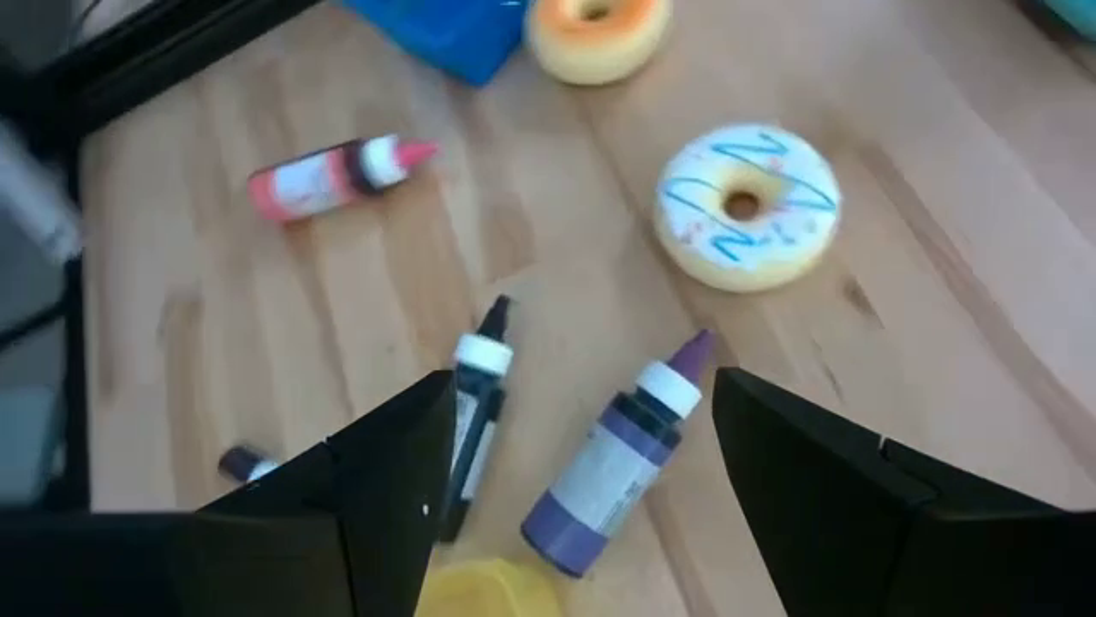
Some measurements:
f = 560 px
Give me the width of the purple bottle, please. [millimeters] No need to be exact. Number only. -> 33
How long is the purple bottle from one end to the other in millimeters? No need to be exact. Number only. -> 118
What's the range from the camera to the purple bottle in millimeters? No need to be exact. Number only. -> 231
